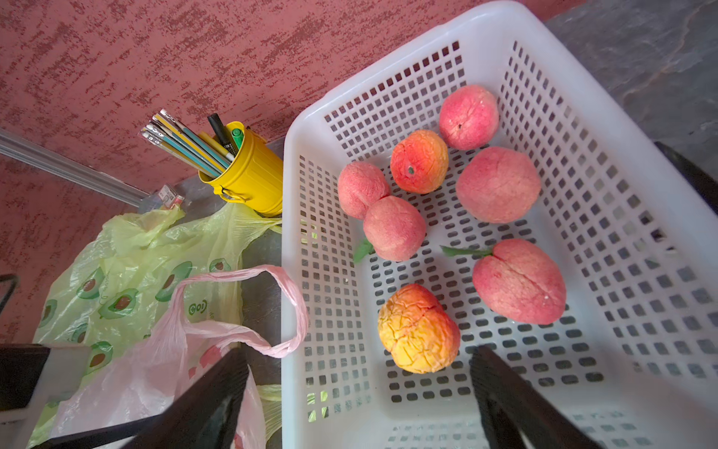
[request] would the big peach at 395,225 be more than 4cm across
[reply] yes
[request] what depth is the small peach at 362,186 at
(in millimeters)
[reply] 281mm
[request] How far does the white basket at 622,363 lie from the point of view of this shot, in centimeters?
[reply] 18.1cm
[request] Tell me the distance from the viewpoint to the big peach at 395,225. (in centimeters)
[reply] 24.8cm
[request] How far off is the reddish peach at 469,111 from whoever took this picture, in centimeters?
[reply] 25.8cm
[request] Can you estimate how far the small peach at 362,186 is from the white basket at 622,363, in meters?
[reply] 0.247m
